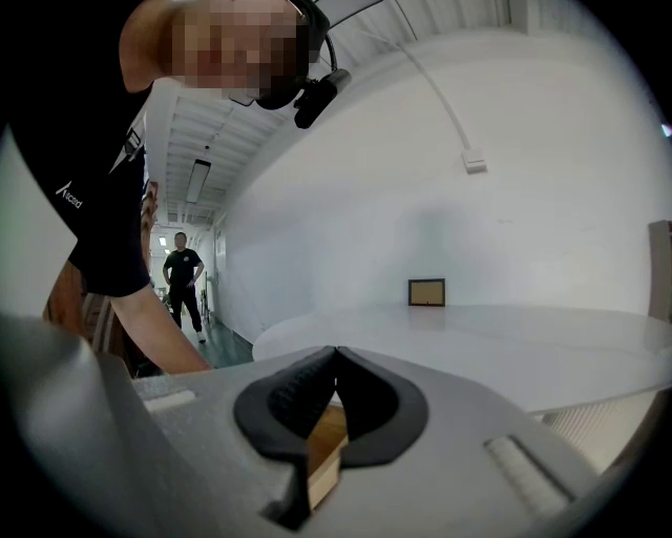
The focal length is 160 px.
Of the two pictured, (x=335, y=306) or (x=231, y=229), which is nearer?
(x=335, y=306)

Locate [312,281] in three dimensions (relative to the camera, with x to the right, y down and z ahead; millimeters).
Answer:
(-185, 91, 1206)

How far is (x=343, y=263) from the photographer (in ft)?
3.303

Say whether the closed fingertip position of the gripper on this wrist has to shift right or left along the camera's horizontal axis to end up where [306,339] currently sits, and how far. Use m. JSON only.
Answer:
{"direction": "left", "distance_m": 0.096}

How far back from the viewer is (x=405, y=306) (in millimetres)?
713

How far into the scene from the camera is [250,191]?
2.091 meters

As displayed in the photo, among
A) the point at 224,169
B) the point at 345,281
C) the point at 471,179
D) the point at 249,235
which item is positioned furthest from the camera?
the point at 224,169

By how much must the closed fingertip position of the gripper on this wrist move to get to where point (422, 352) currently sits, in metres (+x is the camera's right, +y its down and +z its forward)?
(0.212, 0.145, 0.217)

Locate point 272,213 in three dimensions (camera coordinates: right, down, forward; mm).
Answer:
(-705, -613, 1621)

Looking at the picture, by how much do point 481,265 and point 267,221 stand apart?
190.4 cm

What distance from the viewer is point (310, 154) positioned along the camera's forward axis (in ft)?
4.074

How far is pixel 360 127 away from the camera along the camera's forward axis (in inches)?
35.64

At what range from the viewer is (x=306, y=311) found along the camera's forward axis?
4.114 ft

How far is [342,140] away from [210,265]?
4878mm

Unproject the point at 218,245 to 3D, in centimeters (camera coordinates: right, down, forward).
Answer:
(-286.5, -58.5, 331.6)

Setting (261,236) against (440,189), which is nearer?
(440,189)

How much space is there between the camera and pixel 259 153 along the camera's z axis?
2.005m

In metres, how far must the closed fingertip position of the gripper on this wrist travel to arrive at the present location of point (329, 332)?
0.473

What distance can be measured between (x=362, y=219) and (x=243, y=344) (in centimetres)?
274.3

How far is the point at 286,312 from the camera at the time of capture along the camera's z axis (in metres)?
1.453

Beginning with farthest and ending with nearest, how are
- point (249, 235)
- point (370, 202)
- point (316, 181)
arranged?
point (249, 235)
point (316, 181)
point (370, 202)

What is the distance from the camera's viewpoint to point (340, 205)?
1.027 m

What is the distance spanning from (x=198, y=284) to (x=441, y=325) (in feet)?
20.448

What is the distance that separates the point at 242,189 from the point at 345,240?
2.511 metres

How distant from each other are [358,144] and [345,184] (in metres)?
0.310

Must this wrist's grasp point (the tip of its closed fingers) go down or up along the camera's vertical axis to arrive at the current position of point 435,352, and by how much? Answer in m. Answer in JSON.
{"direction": "down", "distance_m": 0.142}

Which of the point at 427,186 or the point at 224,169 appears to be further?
the point at 224,169
